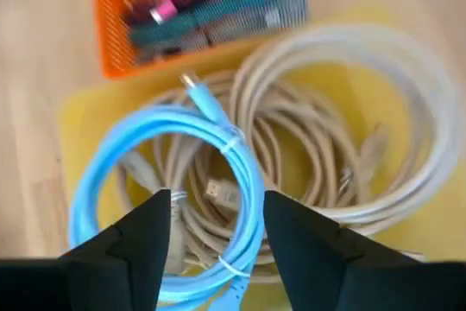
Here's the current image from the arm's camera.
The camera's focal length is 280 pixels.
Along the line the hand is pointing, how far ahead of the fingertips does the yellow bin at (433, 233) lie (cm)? approx. 7 cm
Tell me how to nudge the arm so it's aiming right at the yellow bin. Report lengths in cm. 16 cm right, 7 cm down
